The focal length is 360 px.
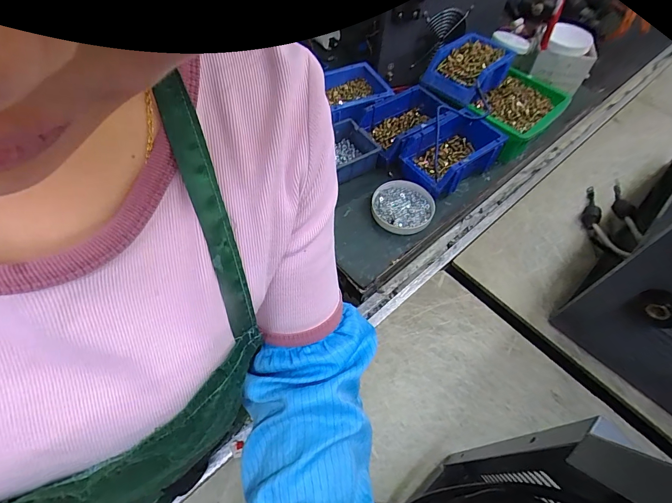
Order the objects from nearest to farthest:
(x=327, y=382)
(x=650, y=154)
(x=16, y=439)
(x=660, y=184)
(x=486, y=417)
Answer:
1. (x=16, y=439)
2. (x=327, y=382)
3. (x=486, y=417)
4. (x=660, y=184)
5. (x=650, y=154)

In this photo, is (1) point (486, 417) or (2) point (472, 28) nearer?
(1) point (486, 417)

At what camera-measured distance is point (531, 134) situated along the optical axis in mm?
631

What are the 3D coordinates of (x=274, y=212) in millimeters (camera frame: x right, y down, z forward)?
(-35, -23, 208)

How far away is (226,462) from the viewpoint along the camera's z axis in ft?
1.404

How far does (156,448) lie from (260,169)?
0.177 m

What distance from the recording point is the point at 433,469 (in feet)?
1.420

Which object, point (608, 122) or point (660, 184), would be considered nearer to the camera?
point (660, 184)

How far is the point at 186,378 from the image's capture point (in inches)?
8.17

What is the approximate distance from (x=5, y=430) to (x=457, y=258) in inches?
22.09

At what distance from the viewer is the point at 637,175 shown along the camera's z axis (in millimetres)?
700

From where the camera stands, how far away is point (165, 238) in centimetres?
18.6

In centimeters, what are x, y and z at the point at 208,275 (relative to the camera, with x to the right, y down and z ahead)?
(-6.9, 1.3, 19.9)

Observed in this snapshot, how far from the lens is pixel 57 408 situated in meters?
0.179

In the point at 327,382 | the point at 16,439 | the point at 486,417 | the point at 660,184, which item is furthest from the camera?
the point at 660,184

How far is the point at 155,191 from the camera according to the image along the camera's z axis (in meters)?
0.175

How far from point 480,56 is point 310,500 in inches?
29.14

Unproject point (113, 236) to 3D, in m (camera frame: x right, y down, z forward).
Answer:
(-0.099, -0.007, 0.161)

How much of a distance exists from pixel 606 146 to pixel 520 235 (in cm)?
37.1

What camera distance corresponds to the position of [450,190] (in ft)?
2.063

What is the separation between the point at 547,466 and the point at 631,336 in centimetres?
28.0

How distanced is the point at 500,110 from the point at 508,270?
30.9 cm

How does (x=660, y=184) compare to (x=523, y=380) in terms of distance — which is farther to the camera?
(x=660, y=184)
